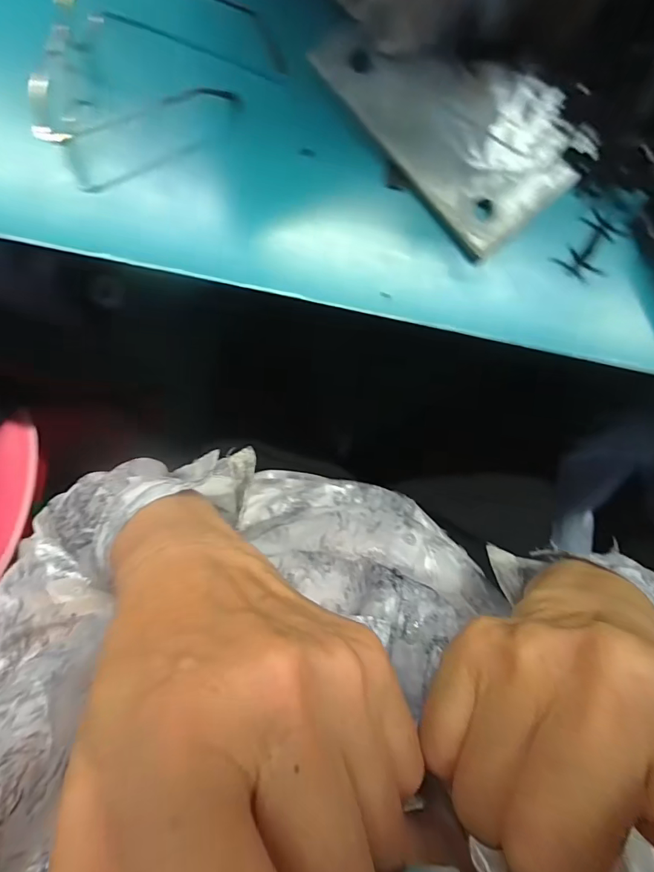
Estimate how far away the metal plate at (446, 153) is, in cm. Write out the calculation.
Opposite edges: (337, 28), (510, 238)
Physical size ≈ 20.5 cm
Apparent size = √((510 − 337)² + (238 − 28)²) = 272 px
Focal length ≈ 440 px
Distance from the camera = focal length × physical size / apparent size = 440 × 20.5 / 272 = 33.2 cm
